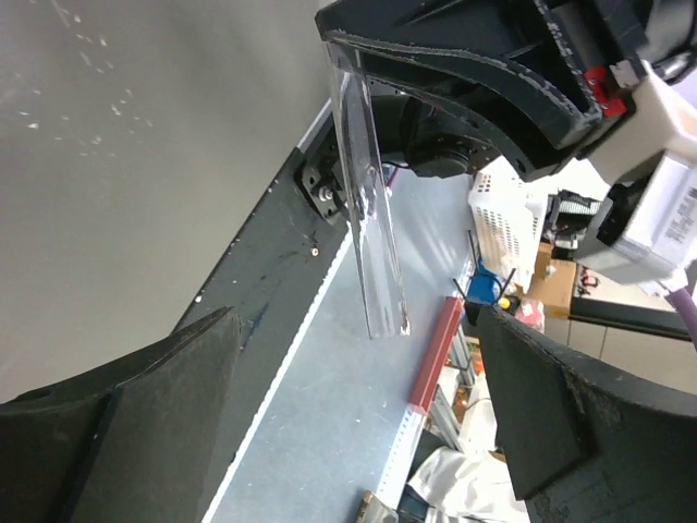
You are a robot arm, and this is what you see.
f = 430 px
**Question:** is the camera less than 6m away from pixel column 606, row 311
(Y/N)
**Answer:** Y

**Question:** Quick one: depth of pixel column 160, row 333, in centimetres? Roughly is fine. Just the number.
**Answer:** 27

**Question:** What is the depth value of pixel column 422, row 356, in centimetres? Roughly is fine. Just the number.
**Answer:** 69

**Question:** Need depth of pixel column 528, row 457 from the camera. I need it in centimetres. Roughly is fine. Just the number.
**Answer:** 10

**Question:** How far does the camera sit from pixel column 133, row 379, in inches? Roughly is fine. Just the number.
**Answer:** 3

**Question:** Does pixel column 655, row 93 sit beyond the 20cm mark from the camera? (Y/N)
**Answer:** N

